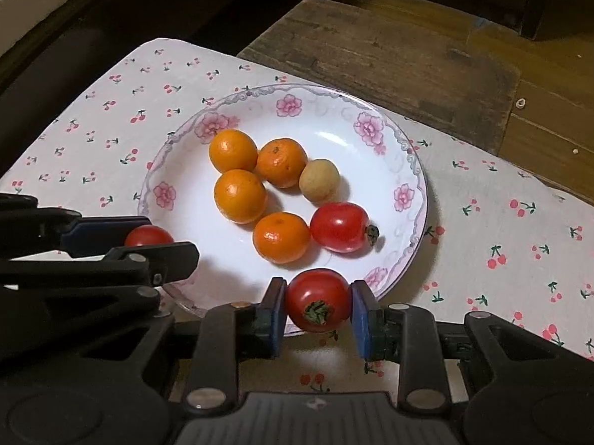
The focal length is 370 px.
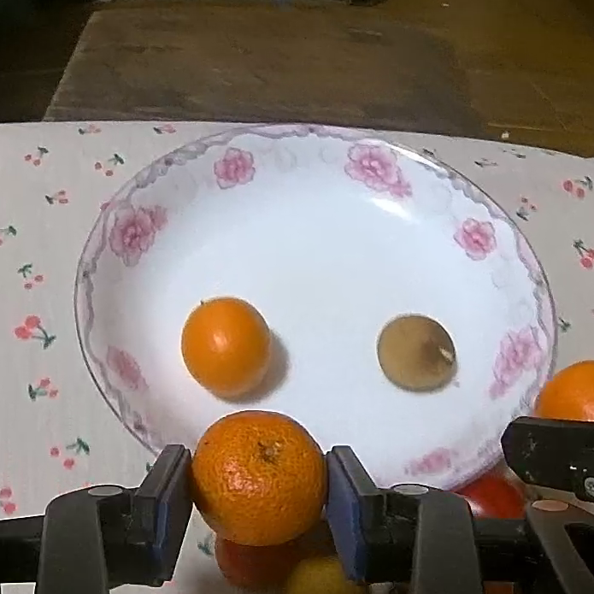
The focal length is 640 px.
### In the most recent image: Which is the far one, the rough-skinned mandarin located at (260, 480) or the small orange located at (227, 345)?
The small orange.

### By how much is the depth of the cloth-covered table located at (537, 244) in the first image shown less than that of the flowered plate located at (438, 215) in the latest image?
6 cm.

